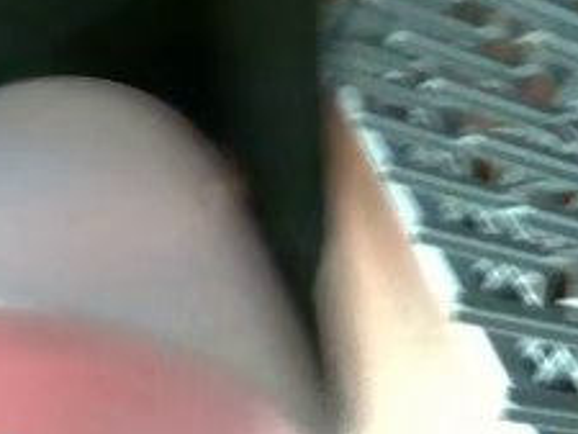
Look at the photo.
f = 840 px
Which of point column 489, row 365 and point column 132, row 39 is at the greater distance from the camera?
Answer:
point column 489, row 365
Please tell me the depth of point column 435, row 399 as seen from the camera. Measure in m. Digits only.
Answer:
0.524
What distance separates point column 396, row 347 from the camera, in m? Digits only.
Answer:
0.576
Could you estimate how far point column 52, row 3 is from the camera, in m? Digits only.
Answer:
0.134
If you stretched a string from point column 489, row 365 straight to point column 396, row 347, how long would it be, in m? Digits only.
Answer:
0.102
